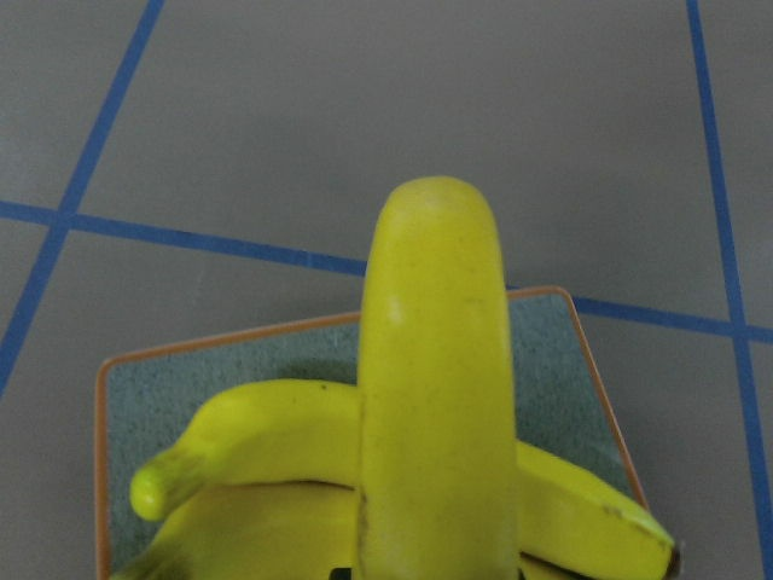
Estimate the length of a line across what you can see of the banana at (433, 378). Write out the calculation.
Physical span: about 4.1 cm
Opposite edges: (358, 378), (512, 378)
Apparent span = 512 - 358 = 154 px
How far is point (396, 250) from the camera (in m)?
0.157
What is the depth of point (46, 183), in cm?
31.7
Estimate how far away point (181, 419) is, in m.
0.229
